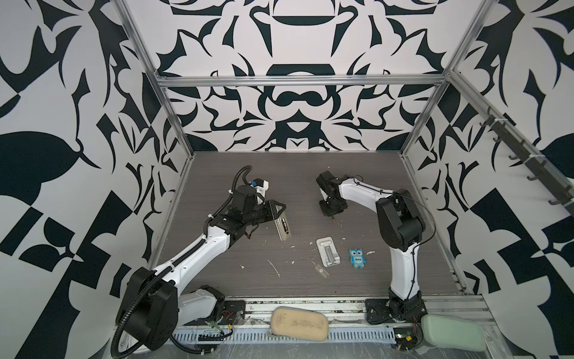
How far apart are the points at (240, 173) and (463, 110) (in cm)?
87.5
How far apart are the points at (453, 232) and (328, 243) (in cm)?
51.2
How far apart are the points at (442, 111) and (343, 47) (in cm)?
52.5
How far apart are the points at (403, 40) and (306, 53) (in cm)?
36.4
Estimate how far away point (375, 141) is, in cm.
122.8
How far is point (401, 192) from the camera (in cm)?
57.5
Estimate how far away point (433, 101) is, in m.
1.02
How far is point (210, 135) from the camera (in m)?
1.18
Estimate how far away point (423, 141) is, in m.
1.12
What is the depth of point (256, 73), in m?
0.95
